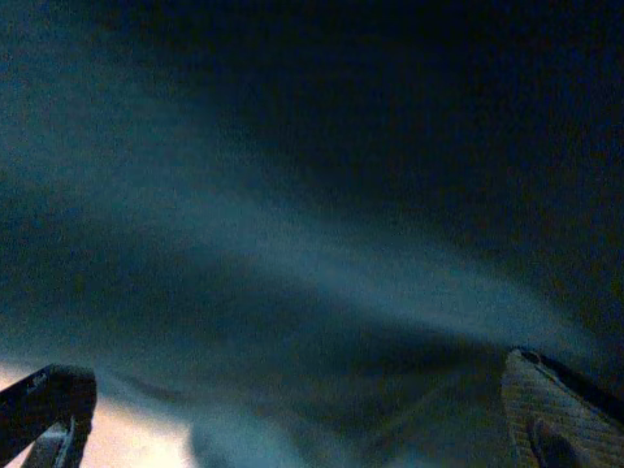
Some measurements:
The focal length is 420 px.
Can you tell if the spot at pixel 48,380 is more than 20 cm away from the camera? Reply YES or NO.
NO
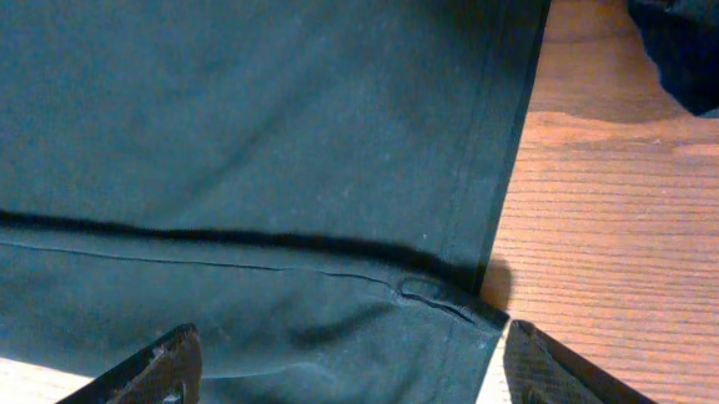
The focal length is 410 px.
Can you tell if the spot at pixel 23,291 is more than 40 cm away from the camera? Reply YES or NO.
NO
